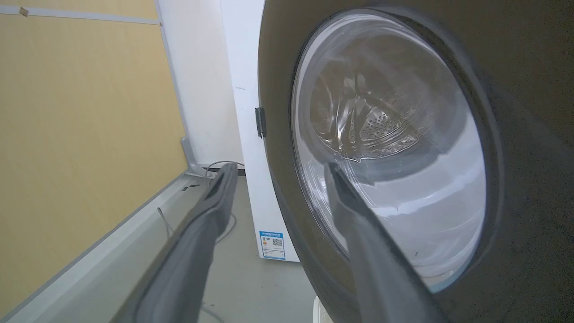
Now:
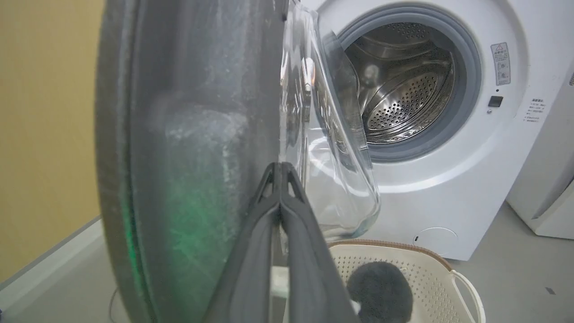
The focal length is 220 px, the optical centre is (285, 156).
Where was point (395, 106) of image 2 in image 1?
[385, 114]
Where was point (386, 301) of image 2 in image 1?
out of view
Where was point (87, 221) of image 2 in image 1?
[61, 267]
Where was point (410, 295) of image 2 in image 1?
out of view
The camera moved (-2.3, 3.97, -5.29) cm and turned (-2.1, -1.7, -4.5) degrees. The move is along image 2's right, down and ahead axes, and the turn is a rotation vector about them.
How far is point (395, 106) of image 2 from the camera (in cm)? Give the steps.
Match in image 1: (385, 114)
Lens distortion: small
Corrected for the turn = (385, 114) rotated by (2.1, 1.7, 4.5) degrees = (397, 113)
Shift in y = 113 - 106 = 7 px, too small to triangulate
Depth: about 80.5 cm
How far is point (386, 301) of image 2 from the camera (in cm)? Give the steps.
Match in image 1: out of view, so can't triangulate
Depth: about 42.8 cm
